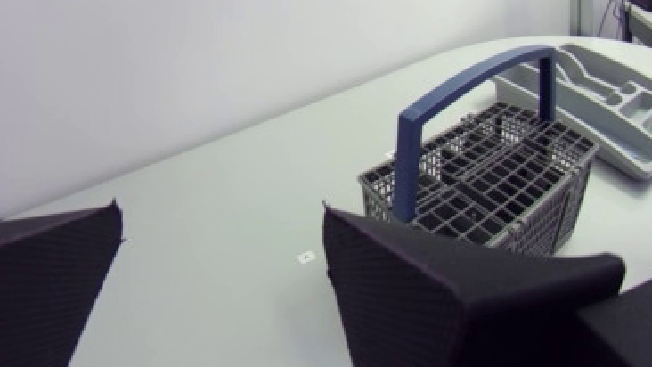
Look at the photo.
[request] For the surface at 410,248 and the surface at 107,348, which is farther from the camera? Reply in plain English.
[reply] The more distant is the surface at 107,348.
[request] i need the depth for the surface at 353,177
Reply in plain English.
[reply] Roughly 0.592 m.
[request] What's the camera-distance offset of the surface at 223,118 beyond the surface at 563,164? Reply in plain English.
[reply] Roughly 0.416 m farther from the camera.
[request] Between the surface at 8,191 and the surface at 522,8, which is nearer the lens? Reply in plain English.
[reply] The surface at 8,191, it seems.
[request] how far between the surface at 410,248 and the surface at 353,177
Reply in plain English.
[reply] Approximately 0.524 m.
[request] How far does the surface at 563,164 sit from the surface at 8,191? Reply in plain English.
[reply] Around 0.857 m.
[request] Straight-line distance, the surface at 107,348 to the surface at 522,8? Reply in plain English.
[reply] Close to 1.337 m.
